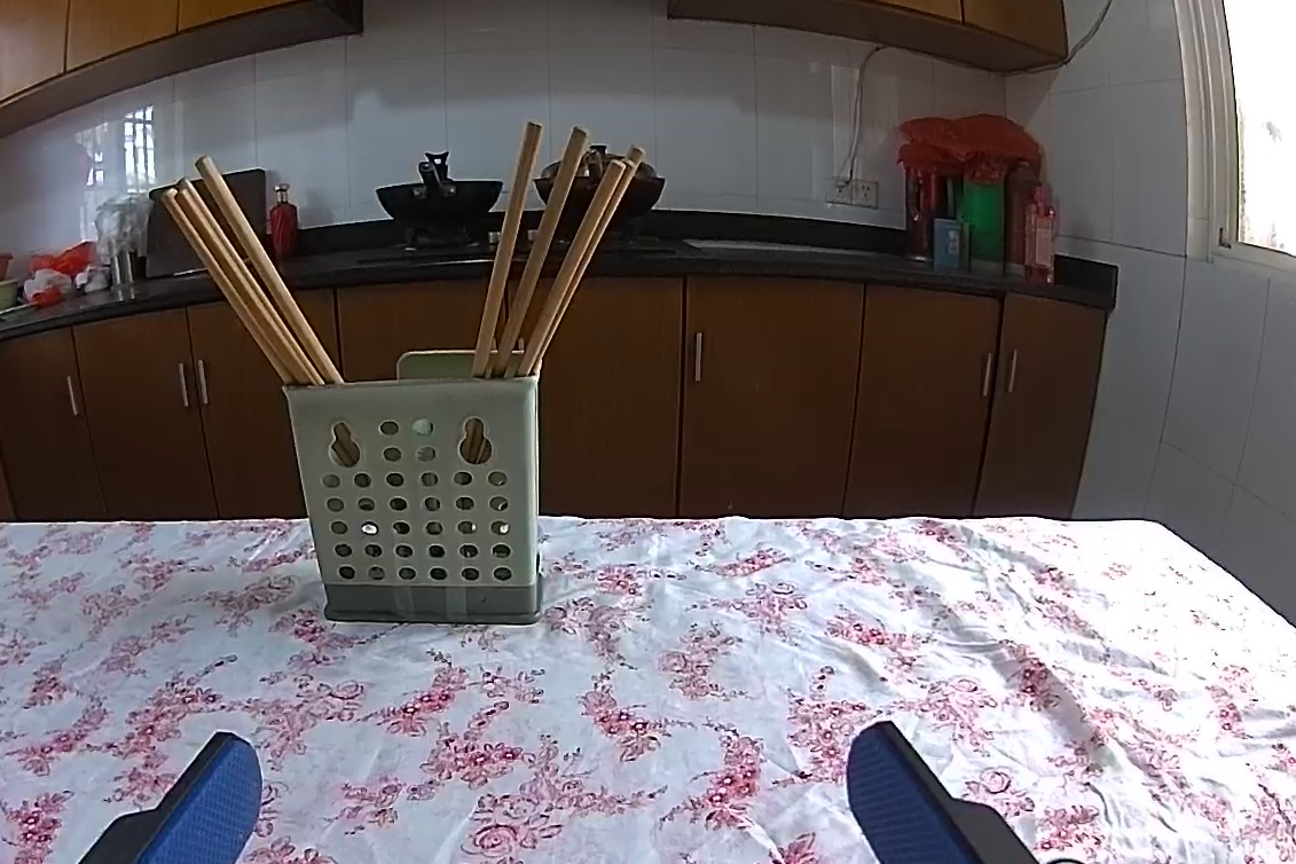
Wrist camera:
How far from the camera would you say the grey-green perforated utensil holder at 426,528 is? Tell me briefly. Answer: Around 372 millimeters.
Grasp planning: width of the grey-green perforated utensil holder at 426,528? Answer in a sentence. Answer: It measures about 126 millimeters.
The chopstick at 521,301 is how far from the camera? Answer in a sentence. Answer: The depth is 305 millimeters.
